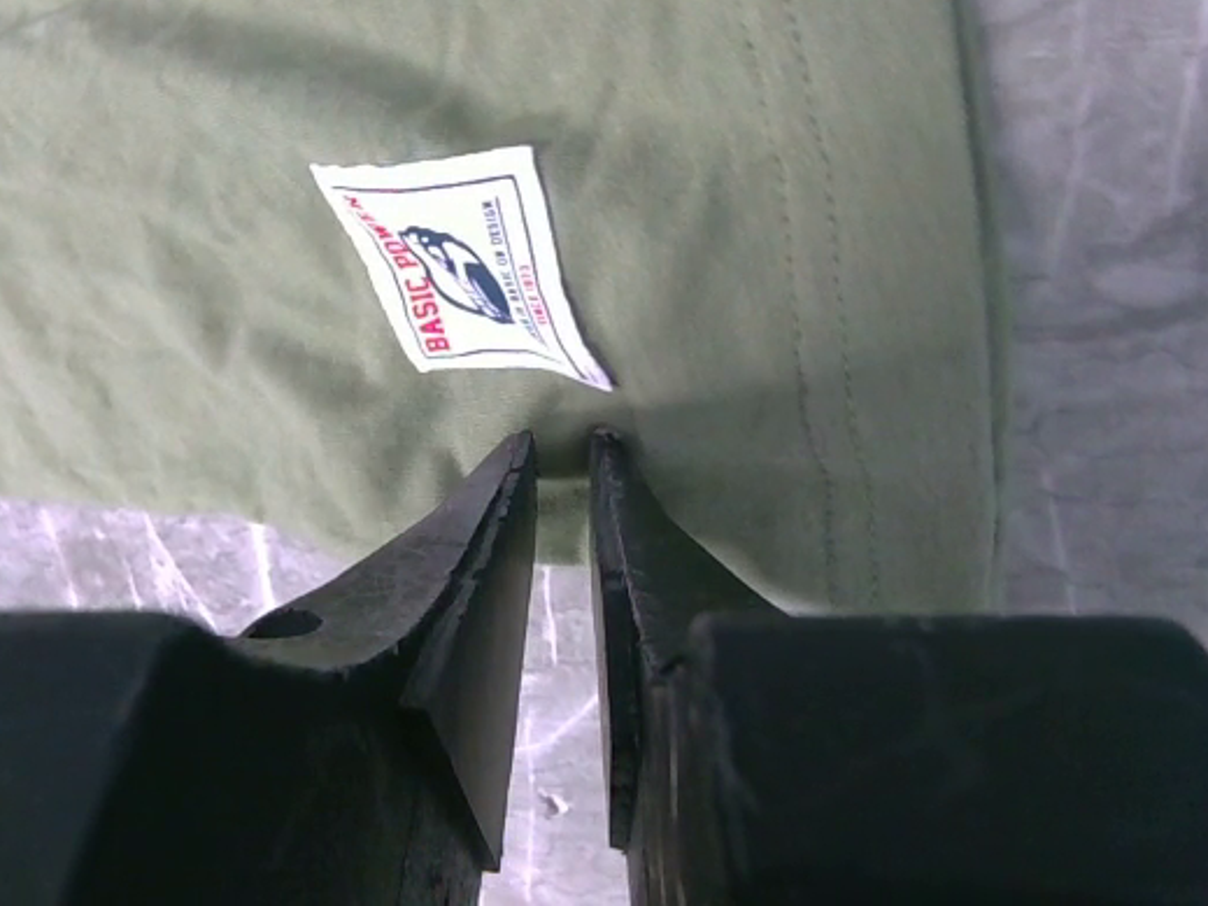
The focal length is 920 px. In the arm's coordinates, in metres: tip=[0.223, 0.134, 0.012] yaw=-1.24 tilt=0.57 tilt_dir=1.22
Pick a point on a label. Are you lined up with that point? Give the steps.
Label: pixel (457, 264)
Spot straight below the gripper: (572, 442)
Error right in the picture ≈ -0.017 m
Error up in the picture ≈ 0.030 m
Picture right, in the arm's axes = (cos(yaw), sin(yaw)) = (cos(-1.24), sin(-1.24)) = (0.325, -0.946)
Picture up, in the arm's axes = (-sin(yaw), cos(yaw)) = (0.946, 0.325)
Move = error right · picture right + error up · picture up = -0.017 · (0.325, -0.946) + 0.030 · (0.946, 0.325) = (0.023, 0.026) m
Goal = tip + move = (0.223, 0.134) + (0.023, 0.026) = (0.246, 0.160) m
Distance to move = √(0.023² + 0.026²) = 0.035 m
Lined up (within 0.02 m)? 0.035 ≥ 0.02, so no
